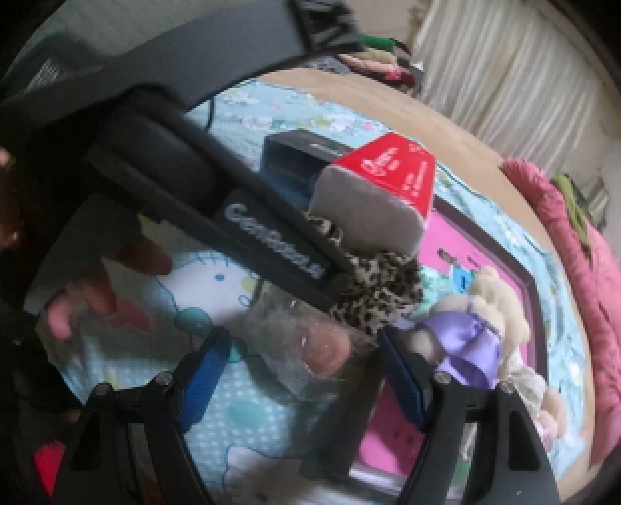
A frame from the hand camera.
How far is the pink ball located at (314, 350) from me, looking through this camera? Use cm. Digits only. 10.7
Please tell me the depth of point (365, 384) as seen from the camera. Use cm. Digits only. 13.3
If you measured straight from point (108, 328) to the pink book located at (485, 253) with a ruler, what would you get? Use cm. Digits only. 41.3
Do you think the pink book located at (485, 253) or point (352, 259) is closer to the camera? point (352, 259)
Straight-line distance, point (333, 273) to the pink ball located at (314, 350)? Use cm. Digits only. 4.8
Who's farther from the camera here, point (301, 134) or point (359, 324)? point (301, 134)
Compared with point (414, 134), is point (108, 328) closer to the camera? Yep.
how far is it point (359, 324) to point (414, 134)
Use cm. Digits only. 61.6
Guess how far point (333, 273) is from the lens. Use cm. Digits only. 7.6
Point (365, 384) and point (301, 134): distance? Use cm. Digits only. 22.8
